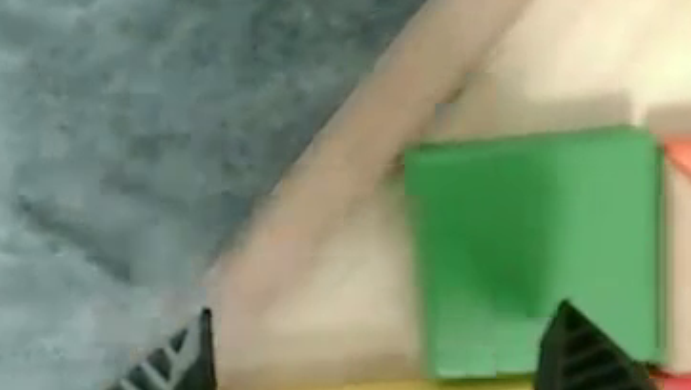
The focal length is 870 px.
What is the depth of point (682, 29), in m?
0.12
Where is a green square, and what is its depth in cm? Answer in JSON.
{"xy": [533, 245], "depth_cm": 12.0}
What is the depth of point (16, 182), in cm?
11.3
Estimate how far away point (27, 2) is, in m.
0.10
